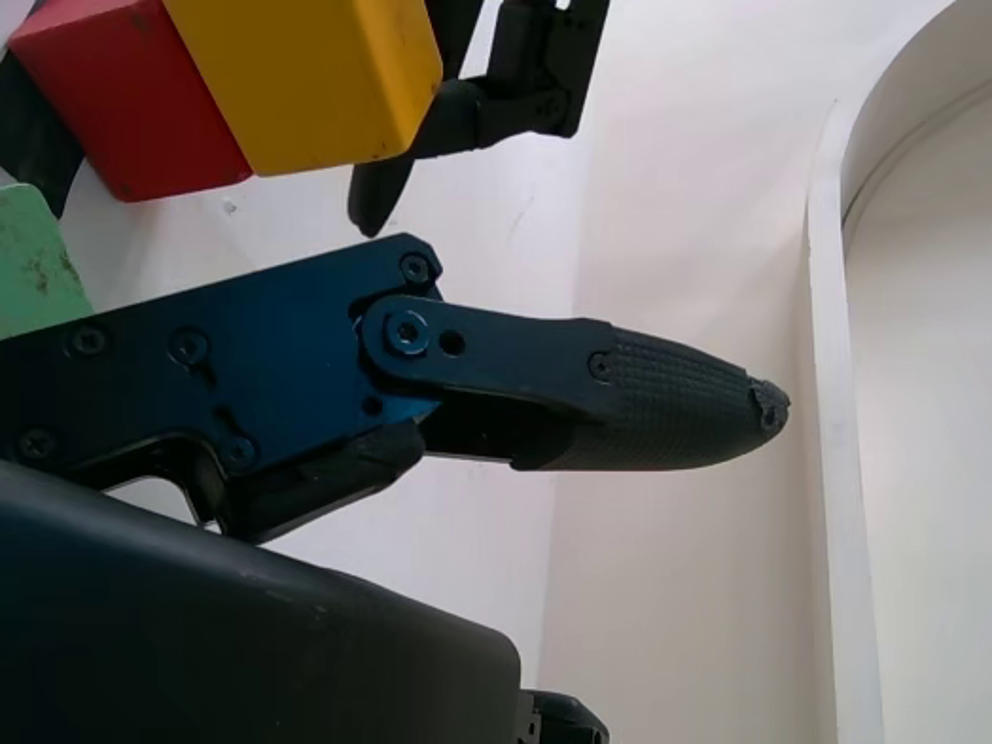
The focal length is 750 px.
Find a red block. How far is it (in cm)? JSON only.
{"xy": [108, 61], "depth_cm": 17.9}
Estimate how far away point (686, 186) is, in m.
0.866
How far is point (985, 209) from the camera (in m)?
0.760
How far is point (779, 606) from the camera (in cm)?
63.2
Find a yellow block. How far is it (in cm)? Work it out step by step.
Location: (322, 84)
Opposite edges: (209, 88), (436, 88)
Apparent size = 436 - 209 = 227 px
Actual size ~ 5.9 cm
Distance from the camera = focal length * actual size / apparent size = 750 * 5.9 / 227 = 19.5 cm
